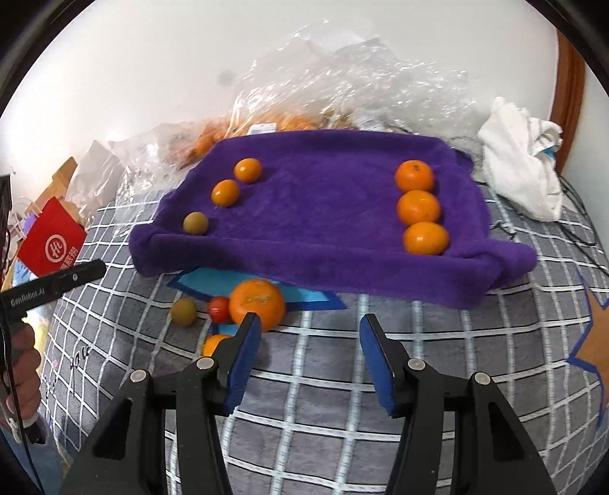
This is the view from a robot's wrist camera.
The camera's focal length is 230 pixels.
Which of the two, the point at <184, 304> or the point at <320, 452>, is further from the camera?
The point at <184, 304>

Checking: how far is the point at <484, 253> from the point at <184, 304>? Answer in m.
0.249 m

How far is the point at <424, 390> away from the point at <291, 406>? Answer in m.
0.110 m

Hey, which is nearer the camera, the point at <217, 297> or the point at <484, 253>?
The point at <484, 253>

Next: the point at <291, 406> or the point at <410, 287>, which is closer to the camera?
The point at <291, 406>

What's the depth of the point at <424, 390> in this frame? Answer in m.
0.057 m

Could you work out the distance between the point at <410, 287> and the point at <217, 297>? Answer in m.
0.152 m

